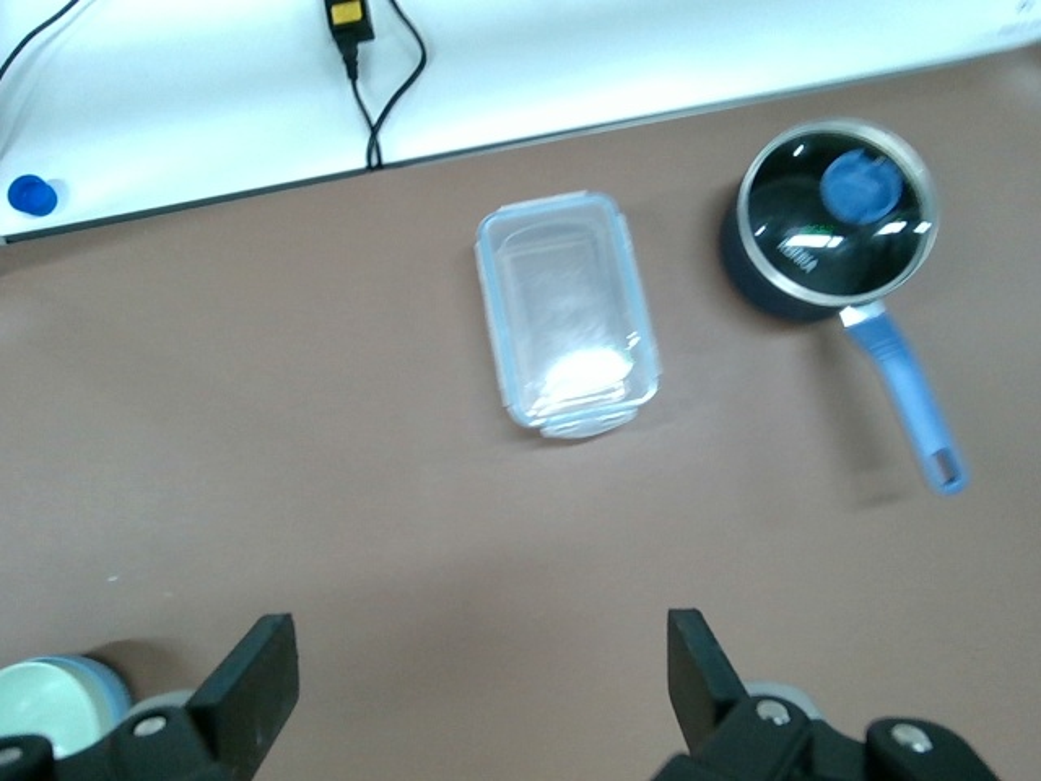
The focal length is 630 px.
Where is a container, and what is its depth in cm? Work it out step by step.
Position in the image: (565, 314)
Edges: (546, 199), (591, 437)
Apparent size = √((591 − 546)² + (437 − 199)²) = 242 px
Real size ≈ 22.9 cm
Distance = focal length × real size / apparent size = 630 × 22.9 / 242 = 59.6 cm
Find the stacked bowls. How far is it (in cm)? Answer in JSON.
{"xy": [57, 702], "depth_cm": 54.7}
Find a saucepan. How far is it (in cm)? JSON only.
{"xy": [833, 222], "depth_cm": 57.2}
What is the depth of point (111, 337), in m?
0.645
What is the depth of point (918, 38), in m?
0.656
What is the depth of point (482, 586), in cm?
60.6
